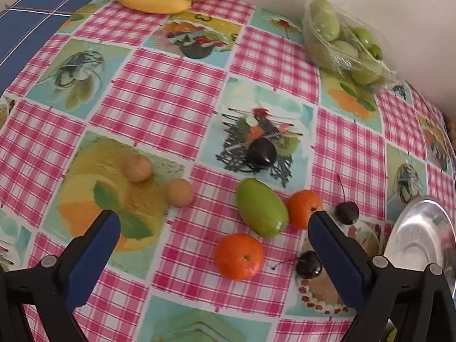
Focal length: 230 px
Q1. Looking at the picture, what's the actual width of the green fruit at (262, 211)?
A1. 3.5 centimetres

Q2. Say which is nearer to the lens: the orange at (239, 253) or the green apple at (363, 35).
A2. the orange

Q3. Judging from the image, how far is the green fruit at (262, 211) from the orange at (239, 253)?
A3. 4.0 centimetres

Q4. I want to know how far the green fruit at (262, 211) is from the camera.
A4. 18.1 centimetres

